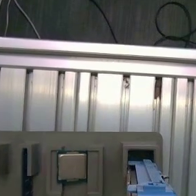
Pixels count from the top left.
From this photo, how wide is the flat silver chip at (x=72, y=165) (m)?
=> Somewhere near 0.032 metres.
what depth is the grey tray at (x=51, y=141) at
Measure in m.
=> 0.325 metres.
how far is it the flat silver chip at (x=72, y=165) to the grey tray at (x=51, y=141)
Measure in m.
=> About 0.039 metres, straight-line.
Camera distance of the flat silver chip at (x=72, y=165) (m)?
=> I'd say 0.317 metres.
